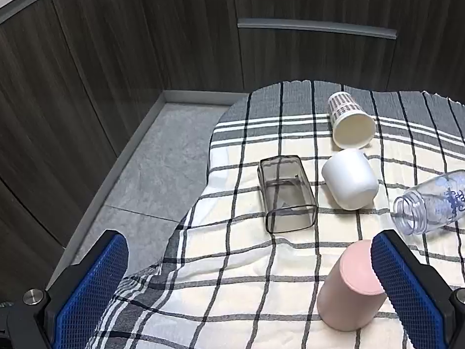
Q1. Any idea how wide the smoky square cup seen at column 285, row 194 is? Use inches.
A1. Around 2.9 in

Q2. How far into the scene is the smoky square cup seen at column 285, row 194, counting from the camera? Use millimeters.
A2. Around 433 mm

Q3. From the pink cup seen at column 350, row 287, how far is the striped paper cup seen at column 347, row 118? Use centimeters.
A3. Around 28.4 cm

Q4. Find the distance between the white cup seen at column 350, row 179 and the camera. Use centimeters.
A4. Around 37.7 cm

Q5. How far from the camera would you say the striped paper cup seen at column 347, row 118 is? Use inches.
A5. Around 17.9 in

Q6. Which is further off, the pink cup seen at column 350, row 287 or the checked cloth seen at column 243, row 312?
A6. The checked cloth

